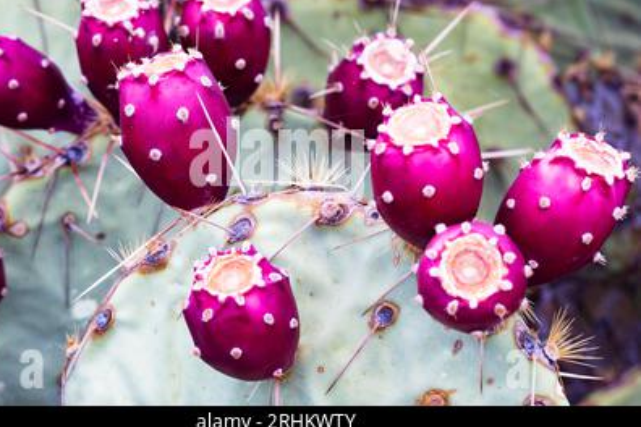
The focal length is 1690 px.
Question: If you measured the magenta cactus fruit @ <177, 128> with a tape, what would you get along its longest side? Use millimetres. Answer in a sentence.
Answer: I'd put the magenta cactus fruit @ <177, 128> at 58 millimeters.

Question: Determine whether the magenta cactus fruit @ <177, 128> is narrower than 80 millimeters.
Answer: Yes.

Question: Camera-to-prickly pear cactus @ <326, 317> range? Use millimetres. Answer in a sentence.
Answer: It's roughly 623 millimeters from the lens.

